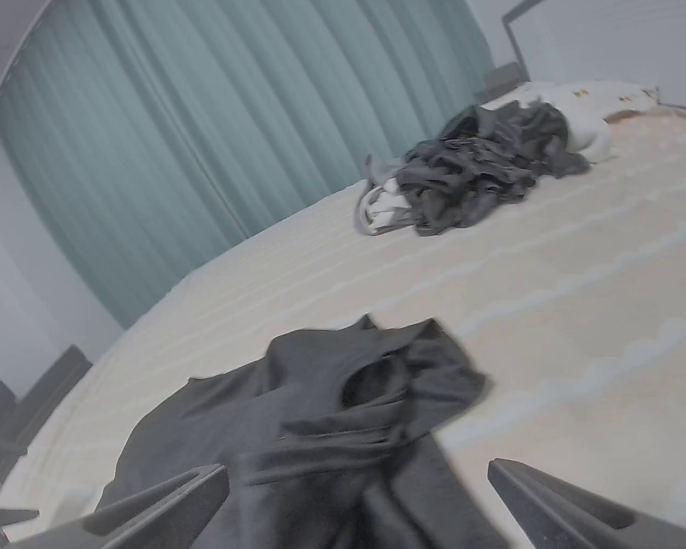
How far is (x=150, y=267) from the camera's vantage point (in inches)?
72.93

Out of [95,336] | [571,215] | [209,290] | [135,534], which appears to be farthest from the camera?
[95,336]

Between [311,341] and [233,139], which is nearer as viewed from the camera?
[311,341]

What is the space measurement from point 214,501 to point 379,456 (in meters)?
0.08

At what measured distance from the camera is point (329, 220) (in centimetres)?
77.2

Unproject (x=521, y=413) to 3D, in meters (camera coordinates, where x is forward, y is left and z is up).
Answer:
(0.114, -0.090, -0.066)

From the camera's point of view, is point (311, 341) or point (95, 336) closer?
point (311, 341)

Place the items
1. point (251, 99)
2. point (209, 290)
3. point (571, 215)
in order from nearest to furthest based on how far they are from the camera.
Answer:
point (571, 215)
point (209, 290)
point (251, 99)

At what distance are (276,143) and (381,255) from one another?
4.546 ft

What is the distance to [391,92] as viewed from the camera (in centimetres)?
135.7

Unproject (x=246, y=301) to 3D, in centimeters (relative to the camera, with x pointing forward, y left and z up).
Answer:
(49.0, 17.2, -4.5)

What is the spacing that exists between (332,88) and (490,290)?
1.53 metres

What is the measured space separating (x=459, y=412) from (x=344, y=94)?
1606mm

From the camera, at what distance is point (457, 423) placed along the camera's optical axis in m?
0.13

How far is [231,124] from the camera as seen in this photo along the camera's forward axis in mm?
1459

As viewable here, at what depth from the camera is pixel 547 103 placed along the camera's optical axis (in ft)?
1.08

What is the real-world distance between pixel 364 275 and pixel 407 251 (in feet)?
0.20

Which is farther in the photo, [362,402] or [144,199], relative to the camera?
[144,199]

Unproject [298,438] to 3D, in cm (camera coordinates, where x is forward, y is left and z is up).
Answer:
(12.2, 2.3, -7.9)

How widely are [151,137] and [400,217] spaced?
5.925 feet

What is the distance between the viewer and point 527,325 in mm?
161

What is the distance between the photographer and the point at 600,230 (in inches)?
7.99

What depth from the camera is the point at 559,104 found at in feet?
1.16
